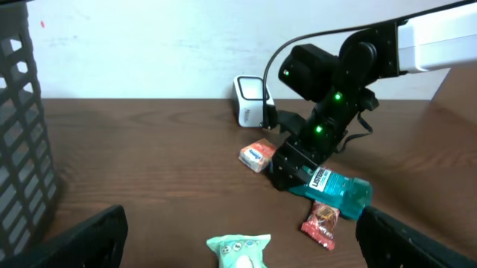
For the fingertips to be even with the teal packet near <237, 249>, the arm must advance 5.4 inches.
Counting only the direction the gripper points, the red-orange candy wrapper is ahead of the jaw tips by 7.7 inches.
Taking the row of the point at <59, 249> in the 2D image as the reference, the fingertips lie above it.
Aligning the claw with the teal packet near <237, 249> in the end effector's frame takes 0.1 inches left and 7.5 inches down.
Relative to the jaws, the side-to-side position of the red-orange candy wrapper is 4.7 inches right.
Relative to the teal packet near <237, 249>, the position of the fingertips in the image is higher.
